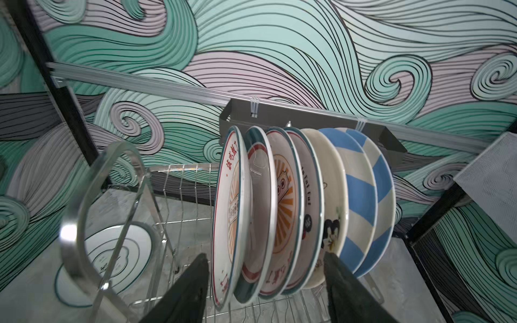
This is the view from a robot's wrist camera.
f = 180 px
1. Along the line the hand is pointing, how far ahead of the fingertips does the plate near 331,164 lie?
Only counting the approach direction, the plate near 331,164 is forward of the fingertip plane by 4.2 inches.
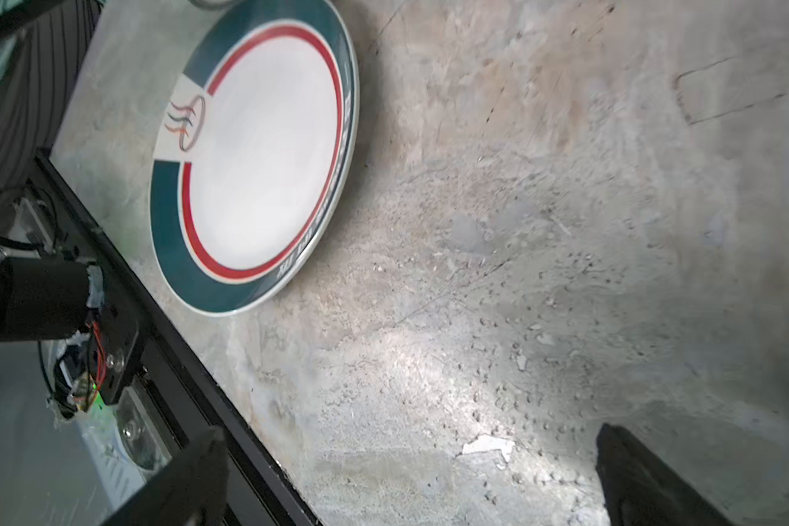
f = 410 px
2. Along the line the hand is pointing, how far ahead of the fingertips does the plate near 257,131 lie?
Only counting the approach direction, the plate near 257,131 is forward of the fingertip plane by 8.9 inches.
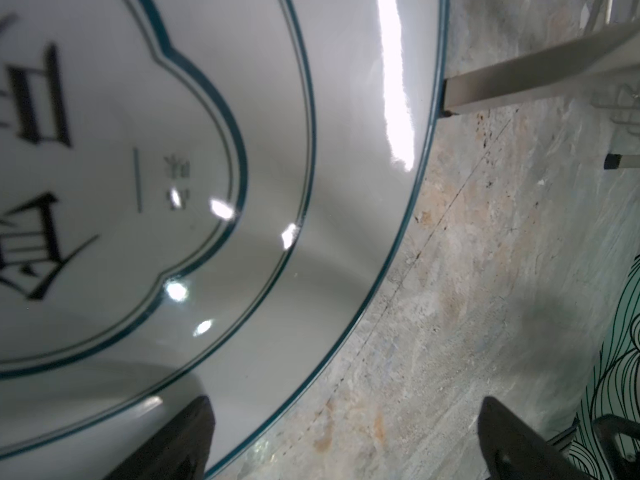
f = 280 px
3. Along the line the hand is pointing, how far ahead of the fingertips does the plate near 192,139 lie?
Only counting the approach direction, the plate near 192,139 is forward of the fingertip plane by 1.0 inches.
